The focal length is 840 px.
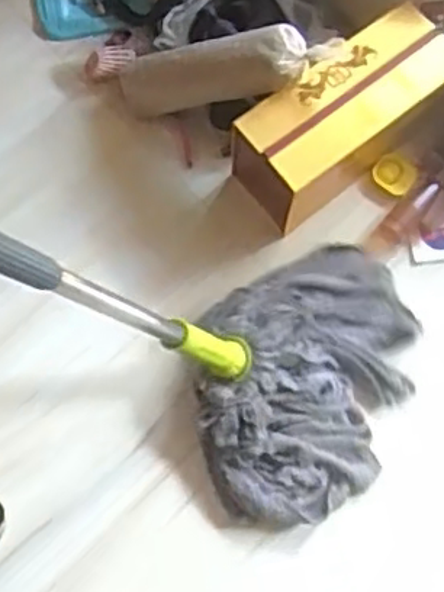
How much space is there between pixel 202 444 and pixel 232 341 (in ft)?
0.48

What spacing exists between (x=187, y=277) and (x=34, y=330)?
217 millimetres

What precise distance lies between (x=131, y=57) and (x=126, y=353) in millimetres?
430

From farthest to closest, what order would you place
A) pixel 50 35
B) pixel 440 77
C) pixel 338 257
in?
pixel 50 35
pixel 338 257
pixel 440 77

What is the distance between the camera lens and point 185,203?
1215 mm

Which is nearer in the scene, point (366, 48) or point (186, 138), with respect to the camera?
point (366, 48)

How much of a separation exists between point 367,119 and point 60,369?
0.52 m

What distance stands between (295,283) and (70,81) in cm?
45.7

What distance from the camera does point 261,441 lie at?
1.08 m

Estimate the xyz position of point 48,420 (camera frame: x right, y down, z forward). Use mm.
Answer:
(-224, 157, 1141)

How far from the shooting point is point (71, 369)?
3.773ft

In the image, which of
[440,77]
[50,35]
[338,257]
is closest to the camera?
[440,77]

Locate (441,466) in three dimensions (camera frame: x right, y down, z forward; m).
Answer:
(0.288, 0.219, 1.136)

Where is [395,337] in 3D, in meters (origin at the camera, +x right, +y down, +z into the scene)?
(0.233, 0.053, 1.142)

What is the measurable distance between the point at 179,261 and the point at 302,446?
29.9 cm

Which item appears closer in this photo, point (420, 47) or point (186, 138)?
point (420, 47)

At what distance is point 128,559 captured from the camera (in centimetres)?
110.6

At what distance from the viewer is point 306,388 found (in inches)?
43.46

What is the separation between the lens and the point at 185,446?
112.5 cm

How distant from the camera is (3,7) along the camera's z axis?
1.28m

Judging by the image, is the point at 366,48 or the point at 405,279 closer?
the point at 366,48

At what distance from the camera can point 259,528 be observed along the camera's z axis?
110.0 centimetres

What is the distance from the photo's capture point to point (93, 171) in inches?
48.19
